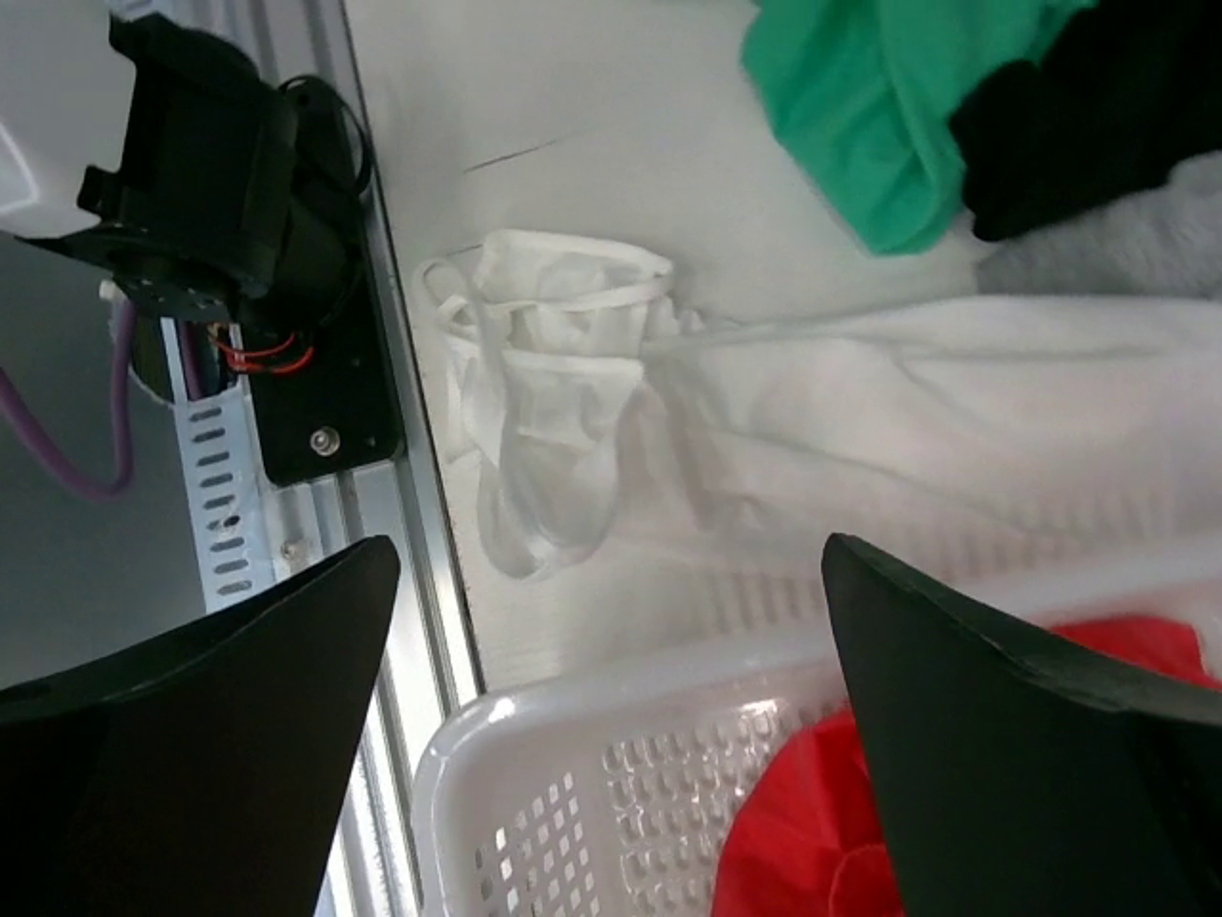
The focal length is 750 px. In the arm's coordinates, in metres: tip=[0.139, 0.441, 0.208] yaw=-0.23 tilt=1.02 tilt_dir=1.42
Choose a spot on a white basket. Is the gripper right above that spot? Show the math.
White basket: at (579, 797)
Going straight down, the gripper lands at: (668, 564)
Error right in the image: about -0.038 m
Error up in the image: about -0.099 m
Image right, in the arm's axes = (cos(yaw), sin(yaw)) = (cos(-0.23), sin(-0.23)) = (0.974, -0.228)
Image up, in the arm's axes = (-sin(yaw), cos(yaw)) = (0.228, 0.974)
Move = error right * image right + error up * image up = -0.038 * (0.974, -0.228) + (-0.099) * (0.228, 0.974) = (-0.060, -0.088) m
New position = tip + move = (0.139, 0.441) + (-0.060, -0.088) = (0.079, 0.353) m
Distance to move = sqrt((-0.060)^2 + (-0.088)^2) = 0.107 m
Lined up (within 0.02 m)? 0.107 >= 0.02, so no
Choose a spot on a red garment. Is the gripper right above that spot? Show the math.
Red garment: at (804, 854)
Going straight down, the gripper lands at: (668, 564)
Error right in the image: about 0.055 m
Error up in the image: about -0.116 m
Image right, in the arm's axes = (cos(yaw), sin(yaw)) = (cos(-0.23), sin(-0.23)) = (0.974, -0.228)
Image up, in the arm's axes = (-sin(yaw), cos(yaw)) = (0.228, 0.974)
Move = error right * image right + error up * image up = 0.055 * (0.974, -0.228) + (-0.116) * (0.228, 0.974) = (0.027, -0.126) m
New position = tip + move = (0.139, 0.441) + (0.027, -0.126) = (0.166, 0.315) m
Distance to move = sqrt(0.027^2 + (-0.126)^2) = 0.129 m
Lined up (within 0.02 m)? 0.129 >= 0.02, so no
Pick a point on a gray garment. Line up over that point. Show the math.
Gray garment: at (1152, 243)
Going straight down, the gripper lands at: (668, 564)
Error right in the image: about 0.195 m
Error up in the image: about 0.123 m
Image right, in the arm's axes = (cos(yaw), sin(yaw)) = (cos(-0.23), sin(-0.23)) = (0.974, -0.228)
Image up, in the arm's axes = (-sin(yaw), cos(yaw)) = (0.228, 0.974)
Move = error right * image right + error up * image up = 0.195 * (0.974, -0.228) + 0.123 * (0.228, 0.974) = (0.218, 0.075) m
New position = tip + move = (0.139, 0.441) + (0.218, 0.075) = (0.357, 0.516) m
Distance to move = sqrt(0.218^2 + 0.075^2) = 0.231 m
Lined up before the move (within 0.02 m)? 0.231 >= 0.02, so no
